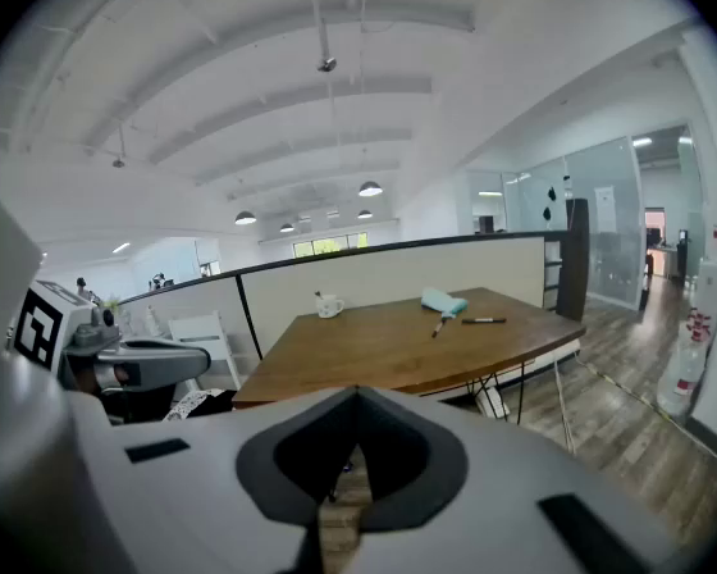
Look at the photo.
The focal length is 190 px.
Input: Between the spot at pixel (338, 342) and the spot at pixel (443, 205), how much farther out is the latter?
A) 291.6 cm B) 2477.0 cm C) 1214.0 cm D) 594.9 cm
Output: A
Input: what is distance of the spot at pixel (476, 337) to the camera
A) 27.0 cm B) 48.7 cm
Output: B
Input: Is the spot at pixel (392, 356) nearer the camera than the spot at pixel (498, 305) is?
A) No B) Yes
Output: B
Input: How far does the camera sit from the spot at pixel (357, 233)?
A) 1224.3 cm B) 597.3 cm
Output: B
Input: For this image, determine the depth of the spot at pixel (365, 233).
A) 968.3 cm B) 596.6 cm C) 367.6 cm
Output: B
Input: Distance of the spot at pixel (476, 337) relative to the spot at pixel (443, 205)?
A) 377.5 cm B) 116.4 cm C) 209.7 cm
Output: A
